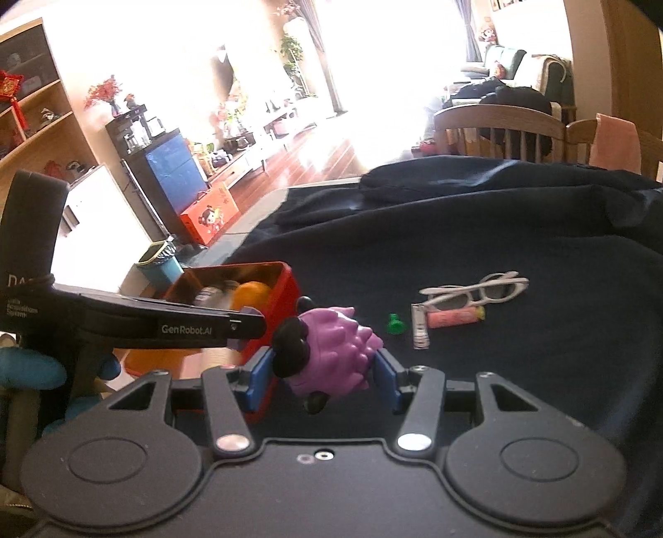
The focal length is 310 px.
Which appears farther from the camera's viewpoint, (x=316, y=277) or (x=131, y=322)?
(x=316, y=277)

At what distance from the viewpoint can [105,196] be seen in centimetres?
154.6

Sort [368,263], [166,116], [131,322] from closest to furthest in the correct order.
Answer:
1. [131,322]
2. [368,263]
3. [166,116]

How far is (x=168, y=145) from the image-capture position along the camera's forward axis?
6.259ft

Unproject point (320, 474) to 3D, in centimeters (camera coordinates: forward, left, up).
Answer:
(4.9, 0.1, -3.5)

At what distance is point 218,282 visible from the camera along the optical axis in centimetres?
41.2

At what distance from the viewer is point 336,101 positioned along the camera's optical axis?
4025mm

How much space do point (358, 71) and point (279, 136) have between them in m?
1.668

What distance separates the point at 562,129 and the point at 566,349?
2.615 feet

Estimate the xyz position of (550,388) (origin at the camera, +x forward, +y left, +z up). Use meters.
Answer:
(0.214, -0.203, -0.094)

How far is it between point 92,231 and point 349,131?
122.25 inches

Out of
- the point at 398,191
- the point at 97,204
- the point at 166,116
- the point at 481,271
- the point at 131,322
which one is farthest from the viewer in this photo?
the point at 166,116

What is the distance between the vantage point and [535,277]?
0.992 feet

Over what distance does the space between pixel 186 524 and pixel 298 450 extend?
2.8 cm

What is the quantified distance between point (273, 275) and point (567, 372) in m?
0.345

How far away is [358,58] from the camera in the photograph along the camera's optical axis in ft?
11.608

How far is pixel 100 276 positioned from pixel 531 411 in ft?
6.935

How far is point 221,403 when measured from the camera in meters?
0.072

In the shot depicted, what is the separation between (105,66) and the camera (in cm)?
144.8

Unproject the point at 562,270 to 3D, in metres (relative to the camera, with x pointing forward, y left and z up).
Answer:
(0.292, -0.284, 0.016)

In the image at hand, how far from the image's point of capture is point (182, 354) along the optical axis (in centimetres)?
37.5

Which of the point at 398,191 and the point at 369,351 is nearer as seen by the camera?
the point at 369,351
